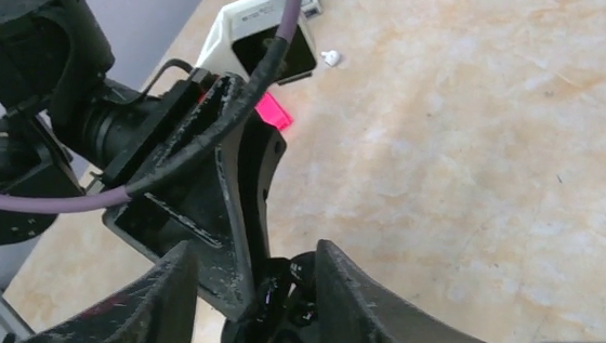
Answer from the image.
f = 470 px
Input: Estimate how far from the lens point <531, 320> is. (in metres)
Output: 0.336 m
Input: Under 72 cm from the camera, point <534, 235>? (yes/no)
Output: Yes
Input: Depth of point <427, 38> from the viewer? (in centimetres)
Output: 51.2 cm
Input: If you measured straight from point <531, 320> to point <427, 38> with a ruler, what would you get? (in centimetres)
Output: 30.5 cm
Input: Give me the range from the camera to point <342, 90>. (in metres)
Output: 0.528 m
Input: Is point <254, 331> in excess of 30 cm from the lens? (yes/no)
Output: No
